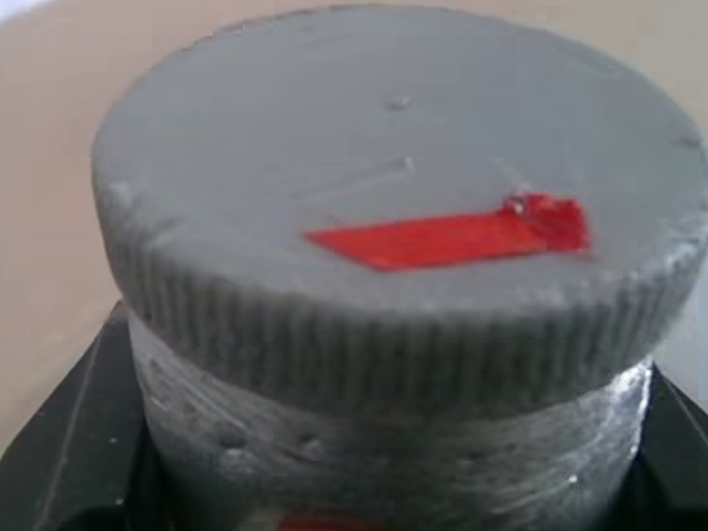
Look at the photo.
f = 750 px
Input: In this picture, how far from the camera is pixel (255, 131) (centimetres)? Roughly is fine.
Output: 6 centimetres
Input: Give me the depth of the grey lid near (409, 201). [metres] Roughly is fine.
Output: 0.06 metres
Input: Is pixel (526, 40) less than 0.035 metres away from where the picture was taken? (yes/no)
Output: no
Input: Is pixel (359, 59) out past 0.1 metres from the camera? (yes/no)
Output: no
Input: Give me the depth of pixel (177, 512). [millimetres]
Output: 68 millimetres
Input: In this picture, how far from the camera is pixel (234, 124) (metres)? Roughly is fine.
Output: 0.06 metres
